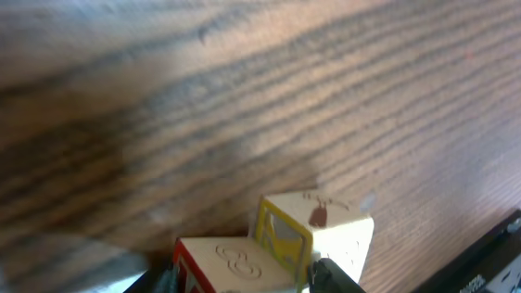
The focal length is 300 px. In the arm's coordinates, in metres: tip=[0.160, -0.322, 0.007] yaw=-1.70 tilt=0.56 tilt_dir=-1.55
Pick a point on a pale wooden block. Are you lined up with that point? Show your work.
Pale wooden block: pixel (235, 284)
Spot straight below the gripper: (239, 273)
Offset right in the picture ≈ -0.004 m
Offset up in the picture ≈ 0.002 m
Picture right, in the arm's axes = (cos(yaw), sin(yaw)) = (cos(-1.70), sin(-1.70)) = (-0.129, -0.992)
Picture up, in the arm's axes = (-sin(yaw), cos(yaw)) = (0.992, -0.129)
Move = offset right · picture right + offset up · picture up = -0.004 · (-0.129, -0.992) + 0.002 · (0.992, -0.129) = (0.003, 0.004) m
New position = tip + move = (0.160, -0.322) + (0.003, 0.004) = (0.163, -0.318) m
Length of the move = √(0.003² + 0.004²) = 0.005 m
Lined up (within 0.02 m)? 0.005 < 0.02, so yes
